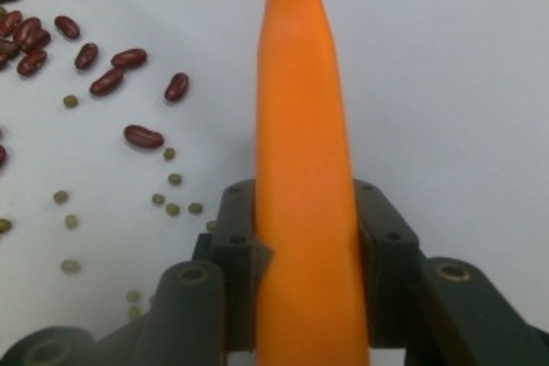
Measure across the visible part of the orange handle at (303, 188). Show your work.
True span ≈ 2.1 cm
Edges: (255, 192), (351, 186)
Span in pixels = sqrt((351 - 255)^2 + (192 - 186)^2) = 96 px
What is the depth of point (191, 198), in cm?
15.4
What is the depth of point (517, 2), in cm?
23.7
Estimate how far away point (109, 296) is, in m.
0.134
